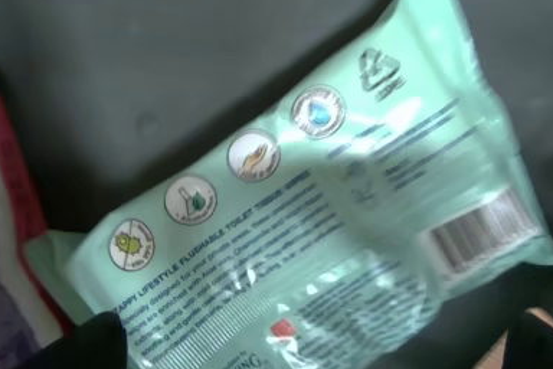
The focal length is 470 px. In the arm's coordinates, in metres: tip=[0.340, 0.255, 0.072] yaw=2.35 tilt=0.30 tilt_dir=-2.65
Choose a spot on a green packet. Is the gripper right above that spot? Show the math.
Green packet: at (287, 258)
Where the gripper would land: (294, 286)
Error right in the image ≈ -0.002 m
Error up in the image ≈ 0.008 m
Image right, in the arm's axes = (cos(yaw), sin(yaw)) = (cos(2.35), sin(2.35)) = (-0.703, 0.711)
Image up, in the arm's axes = (-sin(yaw), cos(yaw)) = (-0.711, -0.703)
Move = error right * image right + error up * image up = -0.002 * (-0.703, 0.711) + 0.008 * (-0.711, -0.703) = (-0.004, -0.007) m
Goal = tip + move = (0.340, 0.255) + (-0.004, -0.007) = (0.336, 0.248) m
Length of the move = sqrt((-0.004)^2 + (-0.007)^2) = 0.008 m
Lined up (within 0.02 m)? 0.008 < 0.02, so yes
